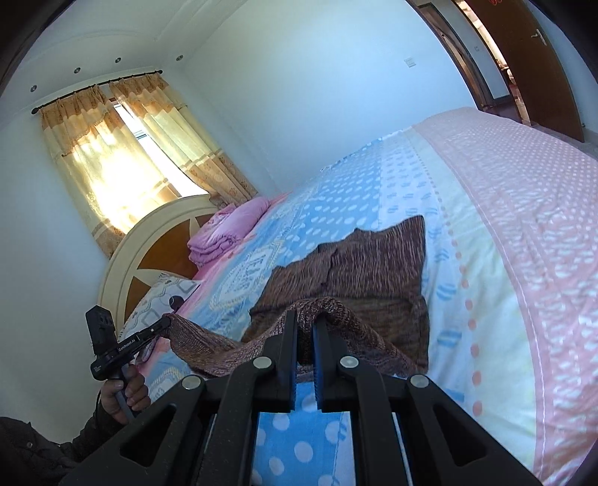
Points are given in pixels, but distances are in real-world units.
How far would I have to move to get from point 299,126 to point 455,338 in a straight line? 2.425 m.
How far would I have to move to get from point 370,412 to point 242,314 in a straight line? 0.560 m.
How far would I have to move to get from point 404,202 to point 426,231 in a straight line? 0.153 m.
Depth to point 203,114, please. 2.033 m.
